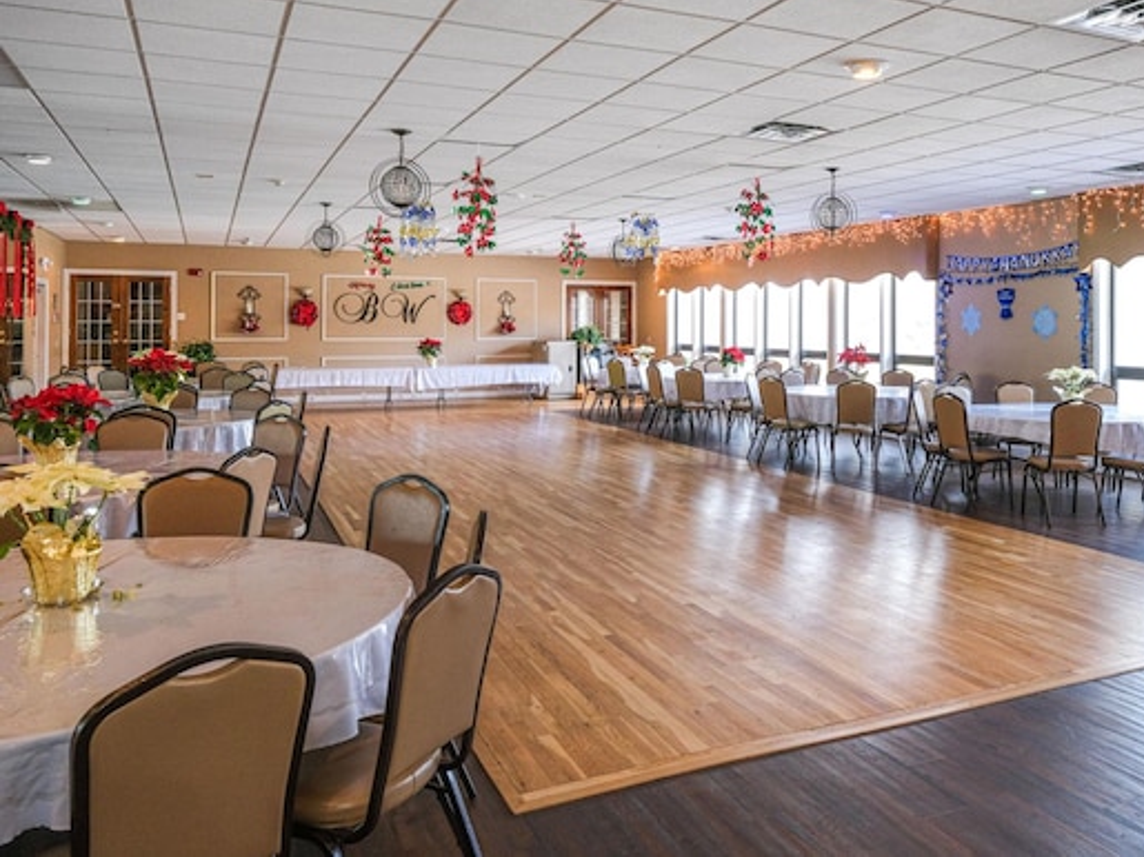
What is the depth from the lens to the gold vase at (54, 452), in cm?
413.5
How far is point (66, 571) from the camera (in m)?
2.66
